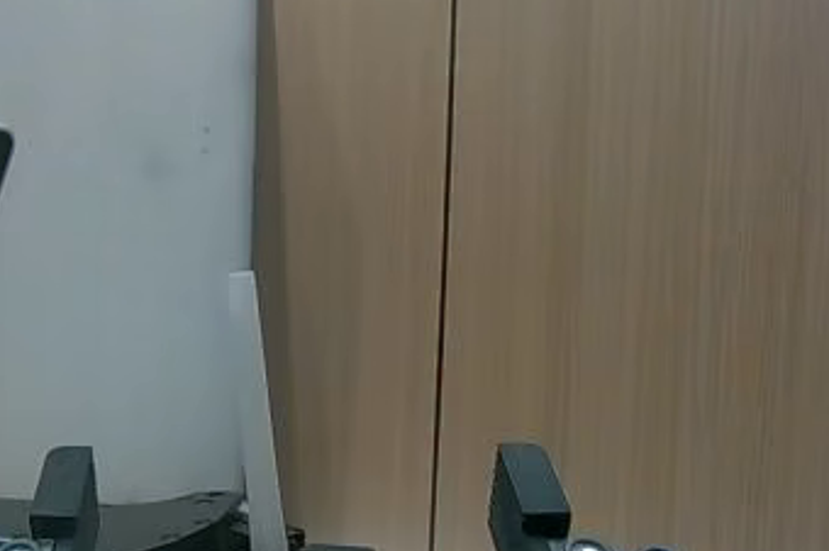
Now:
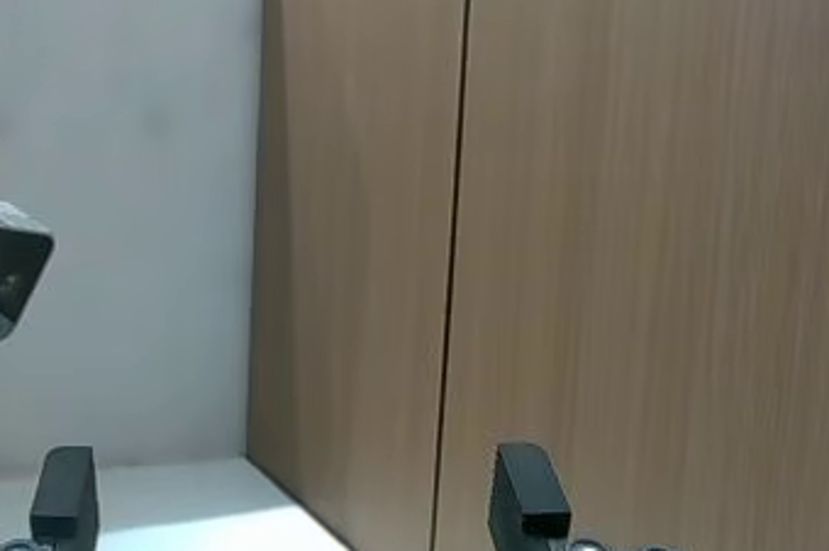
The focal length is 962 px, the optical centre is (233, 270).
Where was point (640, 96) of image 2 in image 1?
[619, 126]
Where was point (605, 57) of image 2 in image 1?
[586, 89]
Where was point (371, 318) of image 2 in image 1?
[366, 354]
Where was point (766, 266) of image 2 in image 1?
[746, 288]
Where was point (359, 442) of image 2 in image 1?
[356, 480]
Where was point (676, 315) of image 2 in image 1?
[661, 340]
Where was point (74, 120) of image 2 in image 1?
[72, 164]
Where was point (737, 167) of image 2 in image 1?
[715, 191]
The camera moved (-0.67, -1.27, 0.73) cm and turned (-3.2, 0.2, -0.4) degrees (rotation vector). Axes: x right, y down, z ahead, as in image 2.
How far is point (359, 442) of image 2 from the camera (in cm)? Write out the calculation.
Match in image 1: (356, 480)
Lens distortion: small
Without the rotation = (356, 480) rotated by (3.2, -0.2, 0.4) degrees = (350, 425)
Parallax in y = 425 - 442 = -17 px
Pixels from centre = 425 - 270 = 155 px
Depth = (focal length * move down - pixels from centre * move ahead) / parallax = (962 * (-1.27) - 155 * 0.73) / (-17) = (-1221.74 - 113.15) / (-17) = -1334.89 / (-17) = 78.5 cm
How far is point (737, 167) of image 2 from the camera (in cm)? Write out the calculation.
Match in image 1: (715, 191)
Lens distortion: small
Without the rotation = (715, 191) rotated by (3.2, -0.2, 0.4) degrees = (714, 140)
Parallax in y = 140 - 167 = -27 px
Pixels from centre = 140 - 270 = -130 px
Depth = (focal length * move down - pixels from centre * move ahead) / parallax = (962 * (-1.27) - (-130) * 0.73) / (-27) = (-1221.74 - (-94.9)) / (-27) = -1126.84 / (-27) = 41.7 cm
